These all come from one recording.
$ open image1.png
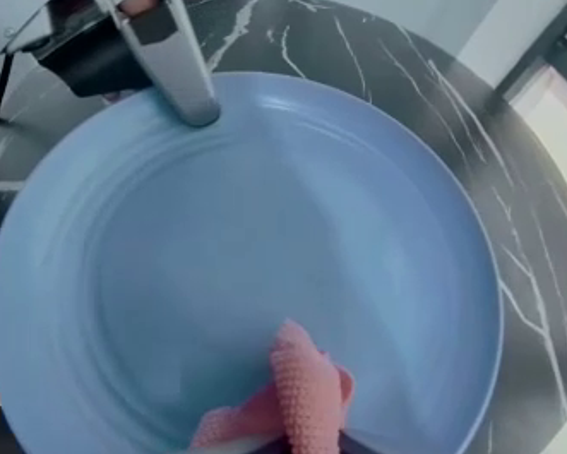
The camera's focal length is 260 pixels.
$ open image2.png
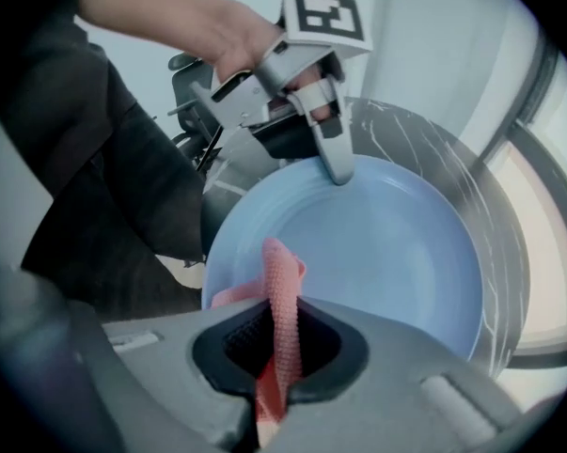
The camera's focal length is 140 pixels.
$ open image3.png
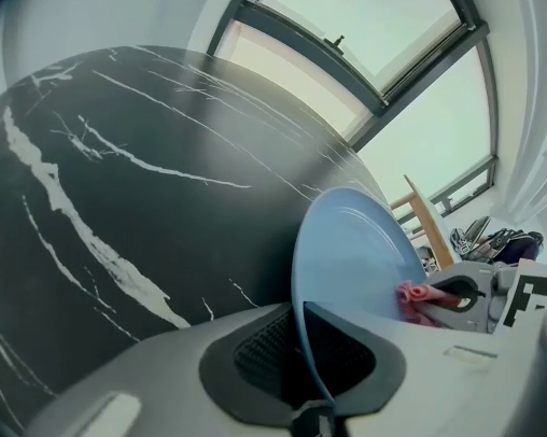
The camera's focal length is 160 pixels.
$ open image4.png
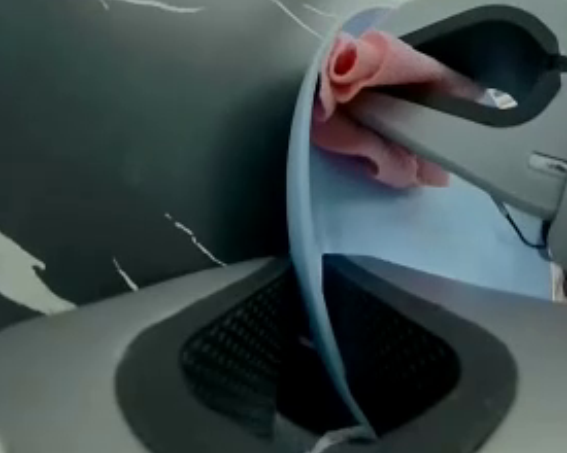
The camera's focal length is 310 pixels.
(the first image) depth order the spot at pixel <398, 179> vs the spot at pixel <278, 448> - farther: The spot at pixel <398, 179>.
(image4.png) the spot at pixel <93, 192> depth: 0.087 metres.
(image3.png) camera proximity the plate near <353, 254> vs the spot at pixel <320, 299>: The spot at pixel <320, 299>.
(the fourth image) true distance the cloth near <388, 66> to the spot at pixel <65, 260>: 0.116 metres.
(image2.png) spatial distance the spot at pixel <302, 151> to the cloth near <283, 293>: 0.151 metres.
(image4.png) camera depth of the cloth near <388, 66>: 0.092 metres.
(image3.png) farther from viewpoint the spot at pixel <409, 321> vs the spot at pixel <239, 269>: The spot at pixel <409, 321>.
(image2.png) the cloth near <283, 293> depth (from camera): 0.087 metres.
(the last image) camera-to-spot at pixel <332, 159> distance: 0.138 metres.
